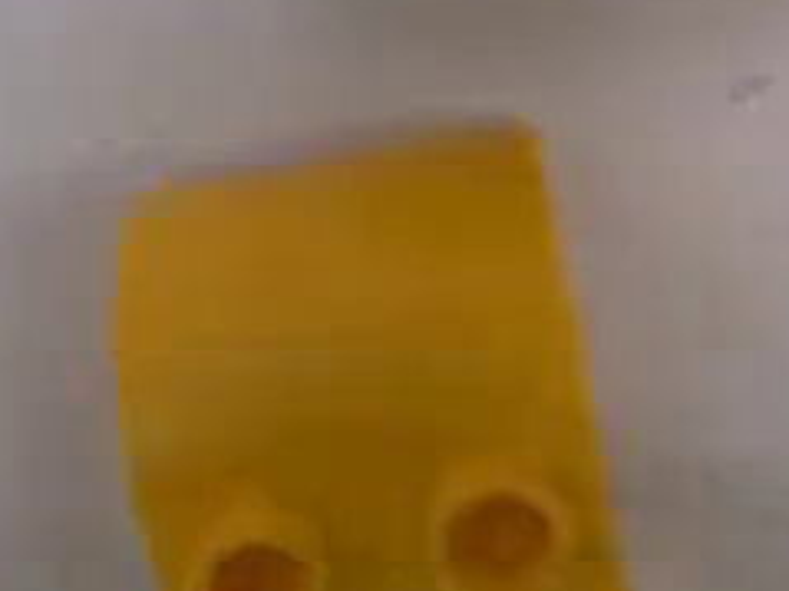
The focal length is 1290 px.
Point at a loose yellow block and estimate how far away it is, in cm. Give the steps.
Pixel: (387, 523)
Edges: (159, 580), (609, 493)
Span in the image = √((609 − 159)² + (580 − 493)²) = 458 px
Physical span ≈ 3.1 cm
Distance = focal length × physical span / span in the image = 1290 × 3.1 / 458 = 8.7 cm
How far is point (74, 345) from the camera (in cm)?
10.5
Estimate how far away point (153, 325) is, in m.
0.088
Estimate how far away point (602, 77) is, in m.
0.101
